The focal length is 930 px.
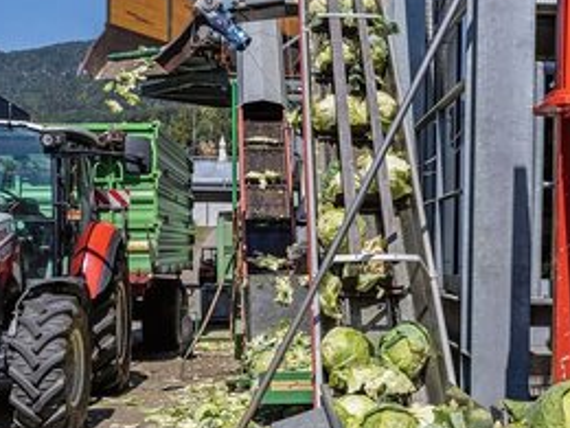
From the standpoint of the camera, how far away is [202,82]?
44.2ft

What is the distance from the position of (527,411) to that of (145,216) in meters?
10.2

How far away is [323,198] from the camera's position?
274 inches

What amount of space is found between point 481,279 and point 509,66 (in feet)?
3.24

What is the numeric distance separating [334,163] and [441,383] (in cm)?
266

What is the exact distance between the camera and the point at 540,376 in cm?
481

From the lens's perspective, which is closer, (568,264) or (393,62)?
(568,264)

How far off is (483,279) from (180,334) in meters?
10.4

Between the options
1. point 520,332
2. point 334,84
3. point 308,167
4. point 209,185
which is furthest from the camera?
point 209,185

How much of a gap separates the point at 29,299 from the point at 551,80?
461 centimetres

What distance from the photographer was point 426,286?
17.8ft

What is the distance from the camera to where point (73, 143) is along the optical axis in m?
8.91

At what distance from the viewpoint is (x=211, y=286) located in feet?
53.4

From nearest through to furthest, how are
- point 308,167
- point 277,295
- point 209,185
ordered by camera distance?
point 308,167
point 277,295
point 209,185

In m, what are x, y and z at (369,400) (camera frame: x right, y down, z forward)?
(0.42, 0.93, 4.60)

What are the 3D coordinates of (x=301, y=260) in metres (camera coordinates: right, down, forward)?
(0.14, 0.39, 7.76)

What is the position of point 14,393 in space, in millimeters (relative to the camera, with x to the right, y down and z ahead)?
(-2042, 1362, 7089)

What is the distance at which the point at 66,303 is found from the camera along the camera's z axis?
24.8ft

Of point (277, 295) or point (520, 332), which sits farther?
point (277, 295)

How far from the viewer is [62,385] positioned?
280 inches

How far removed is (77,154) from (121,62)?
6995 millimetres

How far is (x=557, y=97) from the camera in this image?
3.35m

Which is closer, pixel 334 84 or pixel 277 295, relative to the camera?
pixel 334 84
